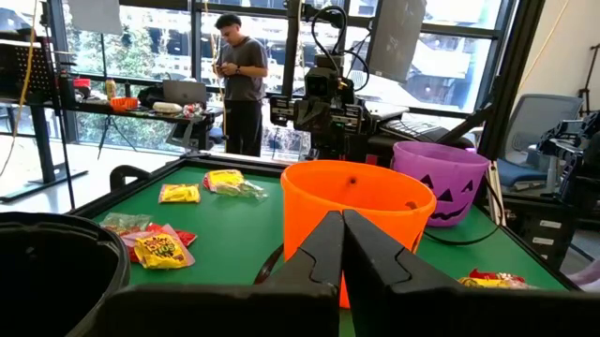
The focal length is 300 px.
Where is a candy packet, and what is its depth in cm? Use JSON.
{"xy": [223, 182], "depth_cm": 64.3}
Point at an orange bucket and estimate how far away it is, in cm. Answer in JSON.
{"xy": [328, 185], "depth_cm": 44.1}
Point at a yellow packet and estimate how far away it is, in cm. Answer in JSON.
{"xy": [157, 248], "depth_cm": 38.0}
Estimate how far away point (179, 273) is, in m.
0.375
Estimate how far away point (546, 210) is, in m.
0.703
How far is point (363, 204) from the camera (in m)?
0.444
